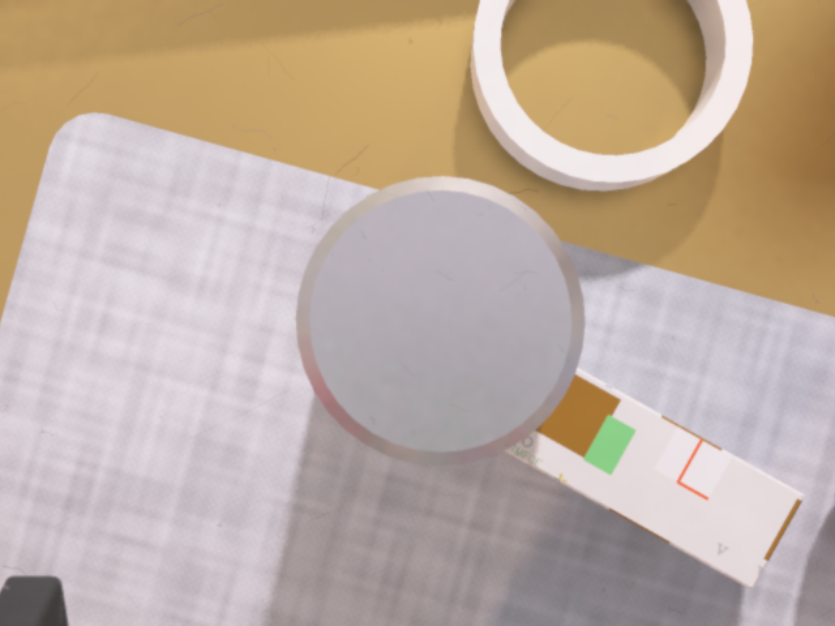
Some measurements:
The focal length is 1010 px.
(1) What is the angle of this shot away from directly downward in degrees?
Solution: 0
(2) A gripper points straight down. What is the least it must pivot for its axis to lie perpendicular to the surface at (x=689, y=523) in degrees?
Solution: 0
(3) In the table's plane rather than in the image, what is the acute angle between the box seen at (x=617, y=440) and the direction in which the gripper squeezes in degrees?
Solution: 29
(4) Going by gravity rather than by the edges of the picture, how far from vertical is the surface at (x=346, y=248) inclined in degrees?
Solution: 90
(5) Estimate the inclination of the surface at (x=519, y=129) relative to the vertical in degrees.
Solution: 90
